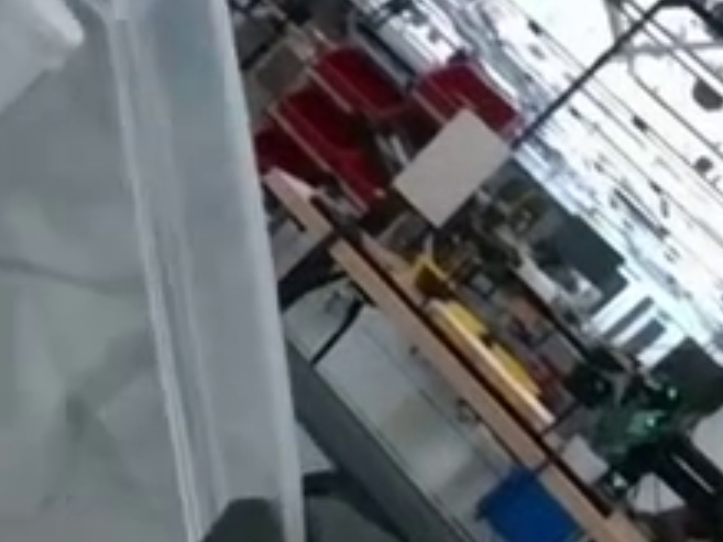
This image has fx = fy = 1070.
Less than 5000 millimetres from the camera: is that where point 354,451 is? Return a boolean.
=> true
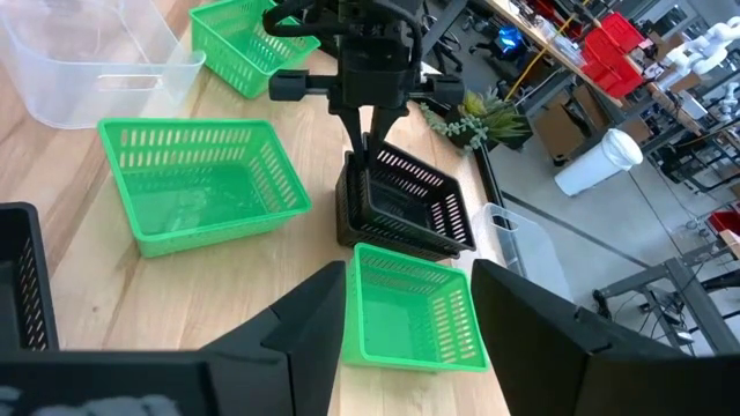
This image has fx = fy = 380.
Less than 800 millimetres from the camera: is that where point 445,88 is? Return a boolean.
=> true
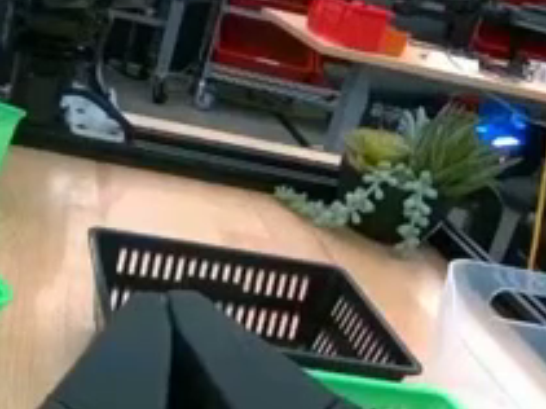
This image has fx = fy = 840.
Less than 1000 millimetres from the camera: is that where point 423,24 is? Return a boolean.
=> false
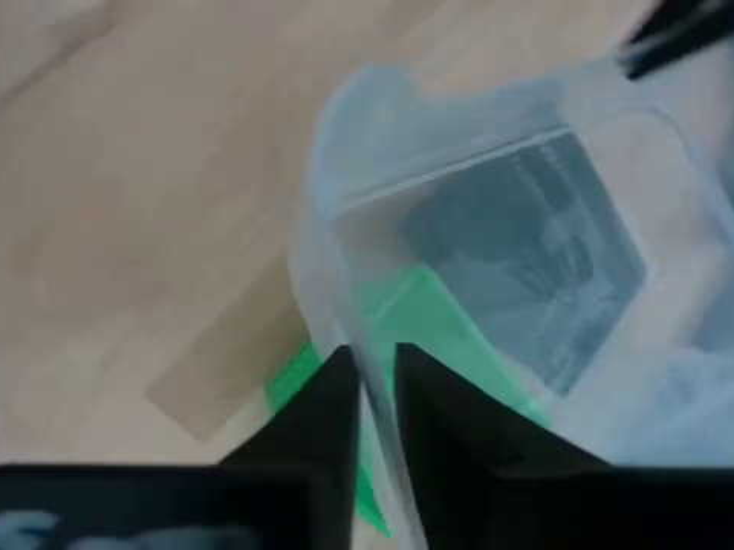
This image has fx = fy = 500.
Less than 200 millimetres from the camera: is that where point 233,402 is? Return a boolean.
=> false
